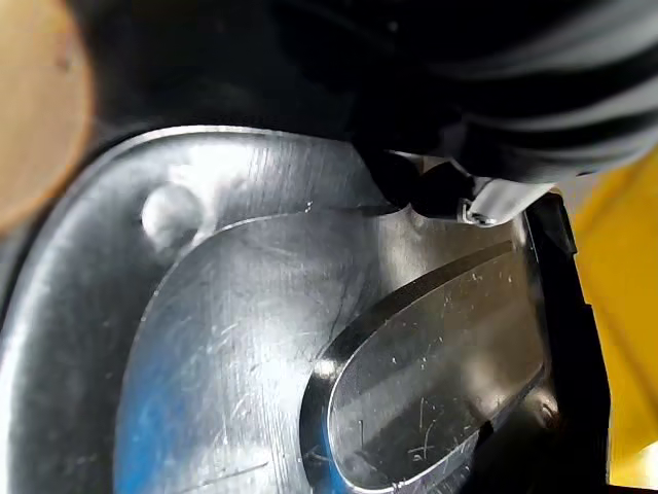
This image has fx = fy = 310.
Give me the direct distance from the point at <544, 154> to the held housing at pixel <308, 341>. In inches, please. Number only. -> 3.6
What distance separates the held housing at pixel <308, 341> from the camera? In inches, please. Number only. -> 4.4
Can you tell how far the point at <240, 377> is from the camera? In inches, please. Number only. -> 4.1
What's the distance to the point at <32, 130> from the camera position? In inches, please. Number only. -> 3.0
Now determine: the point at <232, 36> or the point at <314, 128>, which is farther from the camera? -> point at <314, 128>
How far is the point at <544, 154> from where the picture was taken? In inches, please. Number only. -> 3.2
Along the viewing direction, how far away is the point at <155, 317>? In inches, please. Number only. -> 3.8
